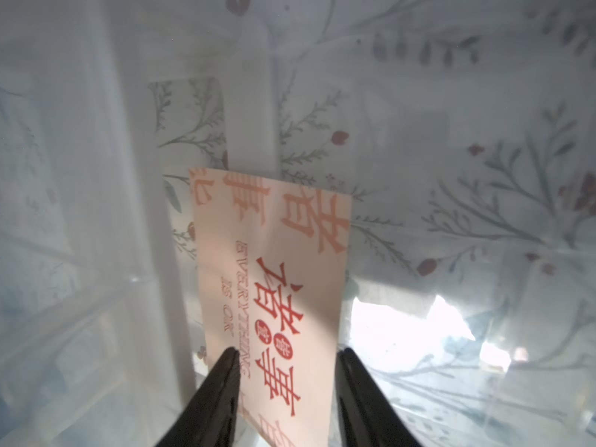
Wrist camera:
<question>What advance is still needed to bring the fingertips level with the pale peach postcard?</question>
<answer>2.4 centimetres</answer>
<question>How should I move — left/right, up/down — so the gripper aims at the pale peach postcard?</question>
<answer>2.0 centimetres to the left and 0.1 centimetres up</answer>
